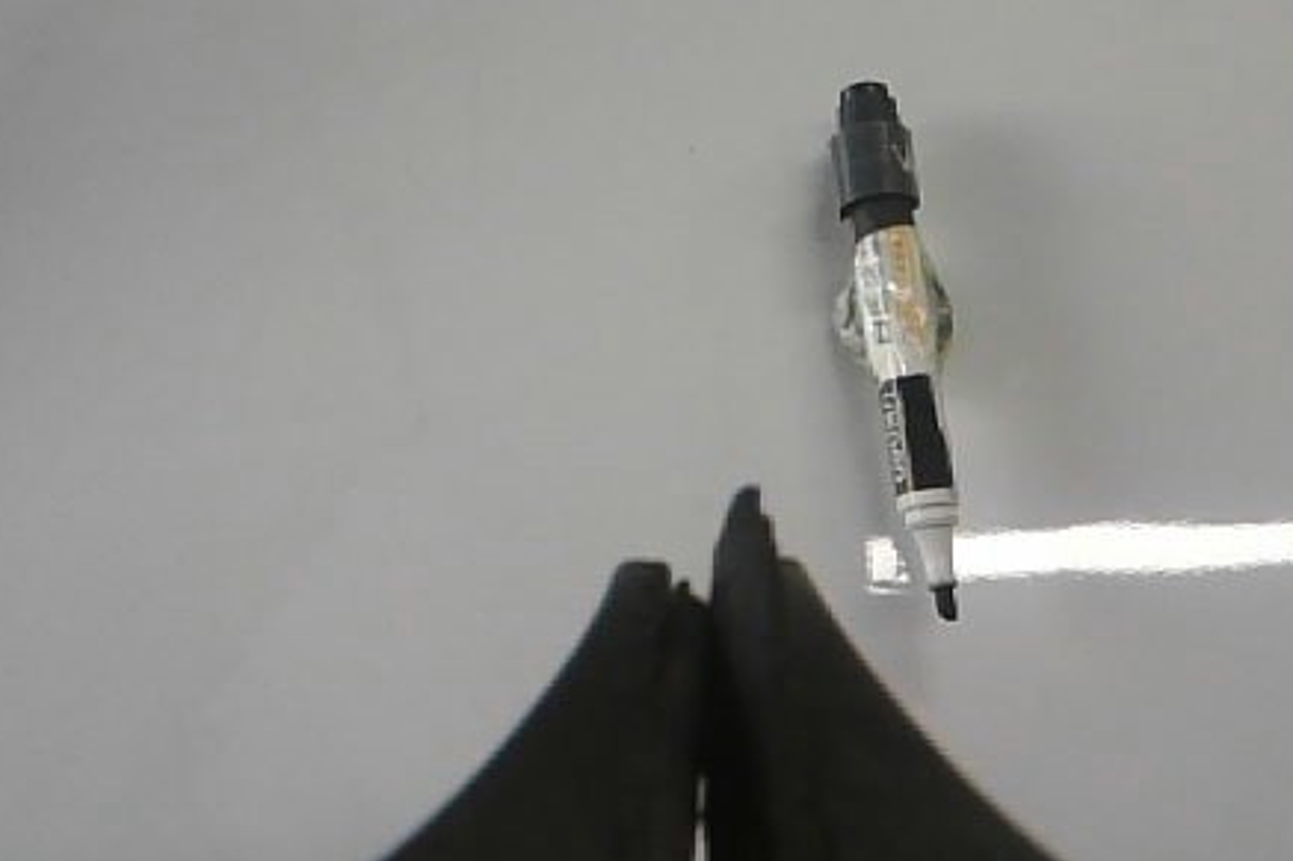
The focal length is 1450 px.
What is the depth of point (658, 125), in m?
0.400
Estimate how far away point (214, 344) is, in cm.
39.0
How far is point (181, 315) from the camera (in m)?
0.392
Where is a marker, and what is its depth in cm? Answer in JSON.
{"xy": [892, 344], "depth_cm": 35.5}
